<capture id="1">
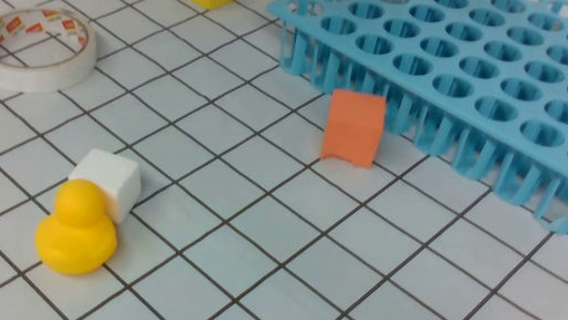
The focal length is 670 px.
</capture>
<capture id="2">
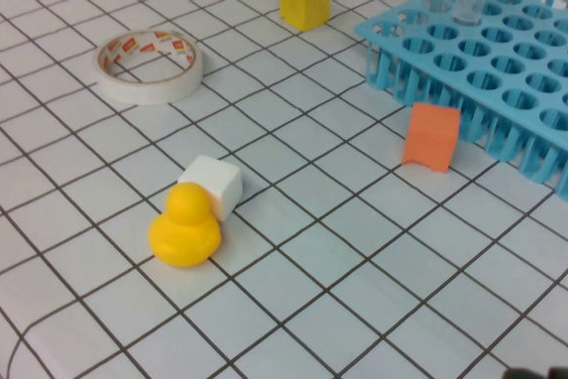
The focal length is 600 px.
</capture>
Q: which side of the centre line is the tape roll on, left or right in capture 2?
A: Left.
